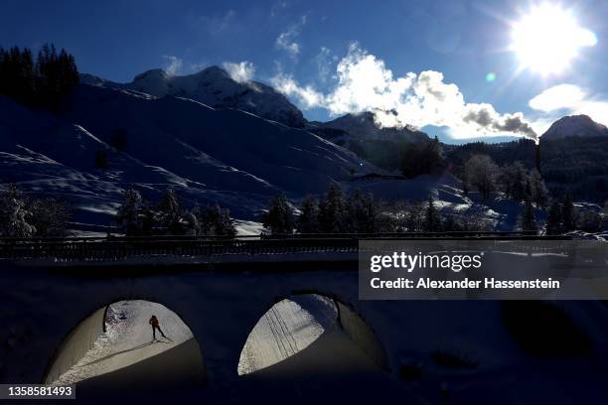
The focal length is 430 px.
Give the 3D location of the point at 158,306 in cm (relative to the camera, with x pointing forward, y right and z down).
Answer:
(3659, -1238, 883)

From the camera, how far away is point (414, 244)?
2355cm

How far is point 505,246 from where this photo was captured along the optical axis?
24672 millimetres

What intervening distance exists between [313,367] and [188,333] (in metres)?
10.1

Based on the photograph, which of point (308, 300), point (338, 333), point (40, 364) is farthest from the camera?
point (308, 300)

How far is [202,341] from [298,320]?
12930 mm

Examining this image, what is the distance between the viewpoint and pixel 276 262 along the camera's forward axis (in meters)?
21.2

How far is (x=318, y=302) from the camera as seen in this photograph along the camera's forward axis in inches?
1457

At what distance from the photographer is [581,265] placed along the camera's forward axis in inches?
966

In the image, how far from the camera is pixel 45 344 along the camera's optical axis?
18.3m

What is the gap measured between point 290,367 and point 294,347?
10.1 ft

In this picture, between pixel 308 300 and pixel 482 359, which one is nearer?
pixel 482 359

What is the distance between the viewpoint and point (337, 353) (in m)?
23.5

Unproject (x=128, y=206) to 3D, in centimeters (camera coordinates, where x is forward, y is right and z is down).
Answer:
(4931, -2010, 51)

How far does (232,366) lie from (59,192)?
6826 centimetres

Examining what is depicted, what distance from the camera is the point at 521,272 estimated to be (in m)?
23.5

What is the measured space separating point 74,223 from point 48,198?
7950 mm

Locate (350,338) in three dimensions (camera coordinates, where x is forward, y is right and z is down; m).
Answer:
(25.92, 2.78, 8.23)

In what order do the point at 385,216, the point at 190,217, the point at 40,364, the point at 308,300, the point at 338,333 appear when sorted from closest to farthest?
the point at 40,364
the point at 338,333
the point at 308,300
the point at 190,217
the point at 385,216

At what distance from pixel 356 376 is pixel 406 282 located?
5.41m

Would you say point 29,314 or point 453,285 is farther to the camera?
point 453,285

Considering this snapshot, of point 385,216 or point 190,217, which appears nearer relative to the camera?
point 190,217

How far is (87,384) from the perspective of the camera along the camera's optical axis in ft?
63.6
